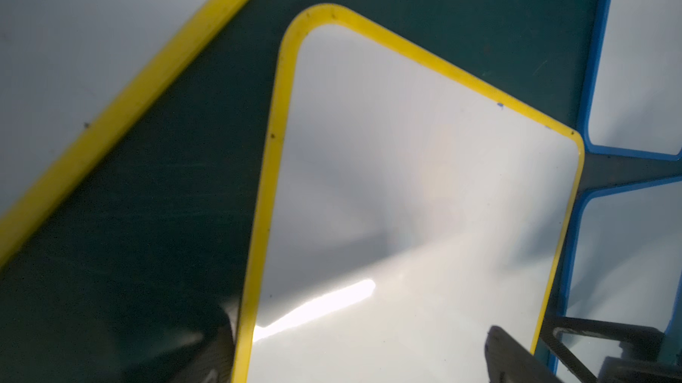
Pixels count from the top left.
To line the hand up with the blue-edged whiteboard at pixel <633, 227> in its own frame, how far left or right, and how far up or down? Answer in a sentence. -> The in-plane displacement from the gripper axis to the blue-edged whiteboard at pixel <633, 227> amounts to 256 mm right and 52 mm down.
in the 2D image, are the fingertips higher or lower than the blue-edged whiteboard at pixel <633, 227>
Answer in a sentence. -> In the 2D image, the fingertips appear lower than the blue-edged whiteboard at pixel <633, 227>.
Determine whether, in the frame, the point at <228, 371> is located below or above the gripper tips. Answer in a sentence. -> The point at <228, 371> appears below the gripper tips in the frame.
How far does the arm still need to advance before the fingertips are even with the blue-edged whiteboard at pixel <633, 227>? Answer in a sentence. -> Moving straight along its axis, the tool tip reaches the level of the blue-edged whiteboard at pixel <633, 227> after 130 mm.
